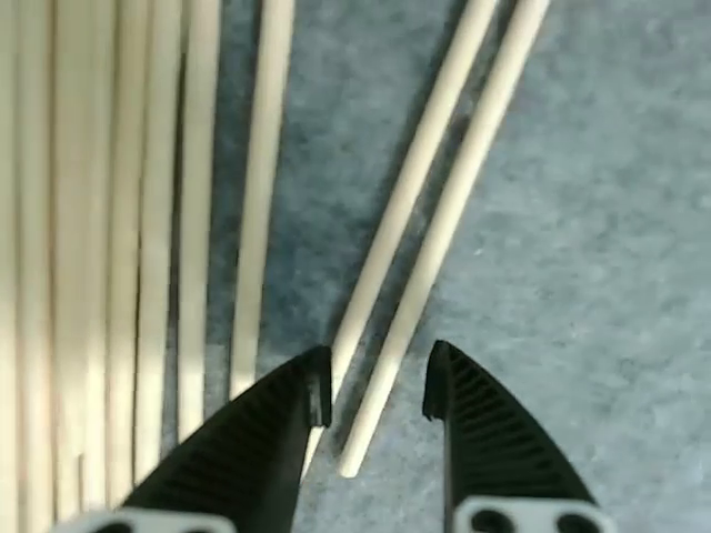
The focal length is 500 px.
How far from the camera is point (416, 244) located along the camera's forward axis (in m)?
0.142

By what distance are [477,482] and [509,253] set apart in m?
0.073

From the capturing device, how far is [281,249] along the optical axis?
0.138 meters

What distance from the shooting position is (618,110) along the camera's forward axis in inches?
5.18

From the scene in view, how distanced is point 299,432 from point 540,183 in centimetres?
8.9

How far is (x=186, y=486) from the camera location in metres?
0.083

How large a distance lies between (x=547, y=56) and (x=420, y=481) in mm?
126

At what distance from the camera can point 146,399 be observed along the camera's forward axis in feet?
0.467

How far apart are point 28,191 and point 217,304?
0.178 feet

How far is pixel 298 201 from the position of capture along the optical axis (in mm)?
136

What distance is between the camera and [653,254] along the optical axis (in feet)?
0.471

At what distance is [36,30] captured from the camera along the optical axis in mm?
118

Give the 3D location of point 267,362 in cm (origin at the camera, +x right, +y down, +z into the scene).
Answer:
(-2.8, 2.8, 14.6)

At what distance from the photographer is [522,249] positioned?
0.457 ft

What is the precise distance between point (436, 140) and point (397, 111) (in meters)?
0.013

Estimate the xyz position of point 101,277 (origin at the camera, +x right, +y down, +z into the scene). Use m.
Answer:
(-0.070, 0.003, 0.134)

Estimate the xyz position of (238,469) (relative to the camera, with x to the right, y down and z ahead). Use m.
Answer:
(-0.022, 0.035, 0.088)

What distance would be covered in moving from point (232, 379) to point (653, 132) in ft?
0.437
